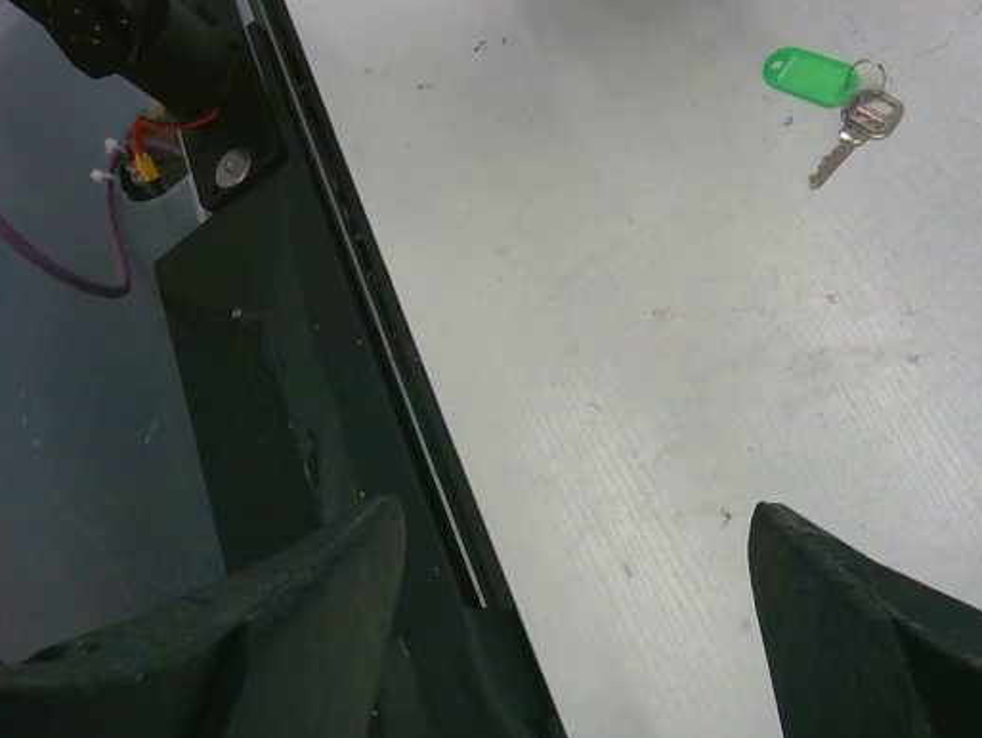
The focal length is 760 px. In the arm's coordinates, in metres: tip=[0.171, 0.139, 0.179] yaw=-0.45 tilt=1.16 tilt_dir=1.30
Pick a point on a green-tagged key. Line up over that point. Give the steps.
Green-tagged key: pixel (809, 75)
Going straight down, the gripper lands at: (747, 577)
Gap right in the image: about 0.042 m
Gap up in the image: about 0.235 m
Image right, in the arm's axes = (cos(yaw), sin(yaw)) = (cos(-0.45), sin(-0.45)) = (0.900, -0.435)
Image up, in the arm's axes = (-sin(yaw), cos(yaw)) = (0.435, 0.900)
Move = gap right * image right + gap up * image up = 0.042 * (0.900, -0.435) + 0.235 * (0.435, 0.900) = (0.140, 0.193) m
New position = tip + move = (0.171, 0.139) + (0.140, 0.193) = (0.311, 0.332) m
Distance to move = sqrt(0.140^2 + 0.193^2) = 0.238 m
Already lined up (within 0.02 m)? 0.238 >= 0.02, so no
